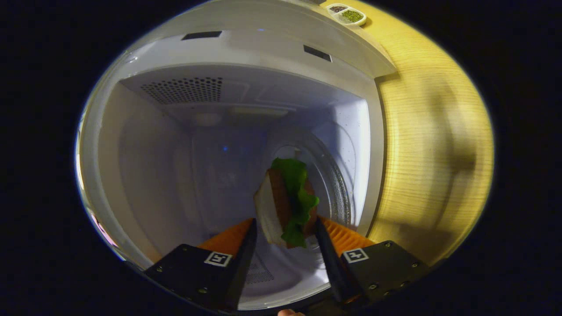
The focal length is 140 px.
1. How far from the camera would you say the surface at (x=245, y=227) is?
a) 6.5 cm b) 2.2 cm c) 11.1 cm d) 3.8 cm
c) 11.1 cm
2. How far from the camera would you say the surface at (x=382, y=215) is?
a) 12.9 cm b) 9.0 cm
a) 12.9 cm
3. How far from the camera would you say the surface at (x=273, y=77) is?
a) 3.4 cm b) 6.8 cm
b) 6.8 cm
